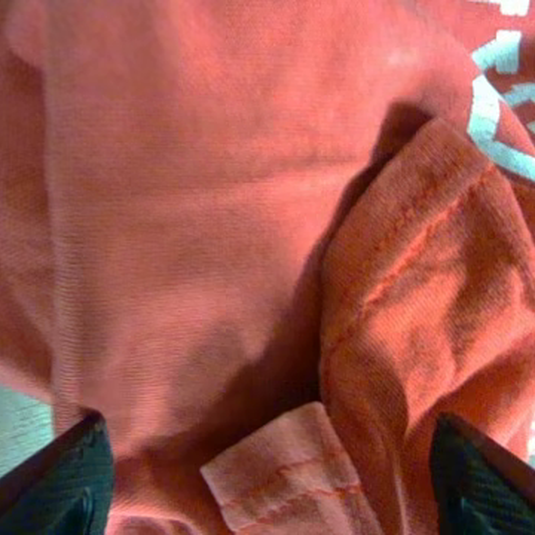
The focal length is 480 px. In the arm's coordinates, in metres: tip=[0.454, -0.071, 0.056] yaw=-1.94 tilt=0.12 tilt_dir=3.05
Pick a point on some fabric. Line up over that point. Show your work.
Fabric: pixel (208, 214)
Spot straight below the gripper: (270, 438)
Offset right in the image ≈ -0.011 m
Offset up in the image ≈ 0.040 m
Image right, in the arm's axes = (cos(yaw), sin(yaw)) = (cos(-1.94), sin(-1.94)) = (-0.361, -0.933)
Image up, in the arm's axes = (-sin(yaw), cos(yaw)) = (0.933, -0.361)
Move = offset right × image right + offset up × image up = -0.011 × (-0.361, -0.933) + 0.040 × (0.933, -0.361) = (0.041, -0.004) m
Goal = tip + move = (0.454, -0.071) + (0.041, -0.004) = (0.495, -0.075) m
Distance to move = √(0.041² + (-0.004)²) = 0.041 m
Lined up already (within 0.02 m)? 0.041 ≥ 0.02, so no
